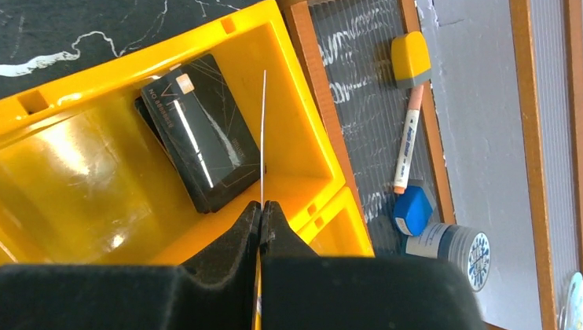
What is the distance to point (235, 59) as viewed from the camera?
0.677 feet

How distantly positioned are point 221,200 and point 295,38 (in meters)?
0.137

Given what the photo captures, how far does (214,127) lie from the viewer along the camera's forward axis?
22.5 centimetres

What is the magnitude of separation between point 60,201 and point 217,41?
12.2 centimetres

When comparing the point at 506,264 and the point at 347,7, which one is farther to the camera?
the point at 506,264

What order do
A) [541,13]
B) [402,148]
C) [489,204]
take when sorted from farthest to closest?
[489,204], [402,148], [541,13]

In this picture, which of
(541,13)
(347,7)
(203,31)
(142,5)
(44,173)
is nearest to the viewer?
(203,31)

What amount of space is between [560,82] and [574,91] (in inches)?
1.11

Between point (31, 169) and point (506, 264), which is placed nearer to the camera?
point (31, 169)

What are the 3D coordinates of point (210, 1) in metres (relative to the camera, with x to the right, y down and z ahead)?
(-0.057, -0.116, 0.240)

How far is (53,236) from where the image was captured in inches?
6.99

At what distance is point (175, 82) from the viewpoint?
205mm

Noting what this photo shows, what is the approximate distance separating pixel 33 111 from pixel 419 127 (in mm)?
378

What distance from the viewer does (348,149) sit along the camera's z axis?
1.107 ft

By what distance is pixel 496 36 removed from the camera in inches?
16.44

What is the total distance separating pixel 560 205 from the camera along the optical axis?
295 millimetres

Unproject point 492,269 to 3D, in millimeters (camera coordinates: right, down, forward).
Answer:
(322, 169, 552)

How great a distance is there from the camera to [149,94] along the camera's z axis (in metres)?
0.196

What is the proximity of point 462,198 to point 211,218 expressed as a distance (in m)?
0.440

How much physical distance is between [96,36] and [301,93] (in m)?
0.124

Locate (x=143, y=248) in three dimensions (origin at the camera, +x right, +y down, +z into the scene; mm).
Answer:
(-93, 52, 209)

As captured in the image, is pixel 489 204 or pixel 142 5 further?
pixel 489 204

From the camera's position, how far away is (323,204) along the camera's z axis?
20.4 centimetres
